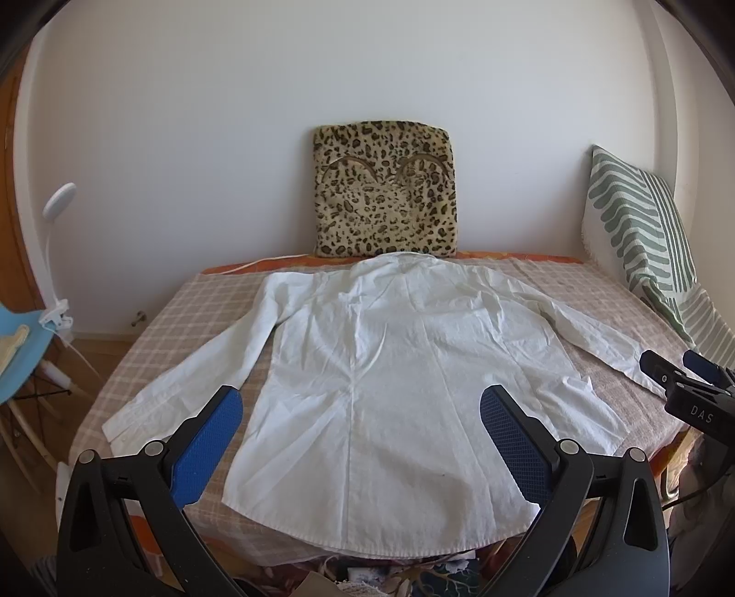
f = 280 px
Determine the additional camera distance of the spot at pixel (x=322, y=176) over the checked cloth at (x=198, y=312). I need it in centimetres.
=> ~14.1 centimeters
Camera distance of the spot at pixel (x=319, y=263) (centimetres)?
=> ~69.0 centimeters
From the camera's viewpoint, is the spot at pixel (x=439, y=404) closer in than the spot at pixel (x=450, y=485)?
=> no
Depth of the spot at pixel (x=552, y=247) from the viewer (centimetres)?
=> ~78.3 centimeters
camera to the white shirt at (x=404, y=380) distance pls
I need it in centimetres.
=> ~33.5 centimeters
